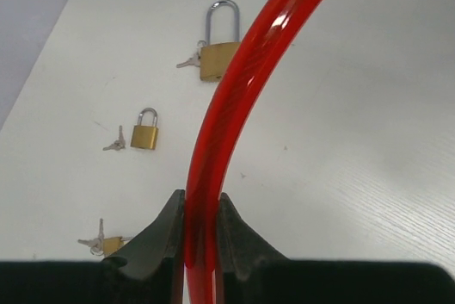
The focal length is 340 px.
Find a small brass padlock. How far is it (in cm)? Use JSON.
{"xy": [144, 135], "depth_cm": 45.9}
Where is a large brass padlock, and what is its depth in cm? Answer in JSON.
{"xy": [217, 56], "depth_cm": 42.7}
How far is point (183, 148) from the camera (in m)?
0.447
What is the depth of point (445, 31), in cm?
34.9
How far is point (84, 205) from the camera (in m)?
0.496
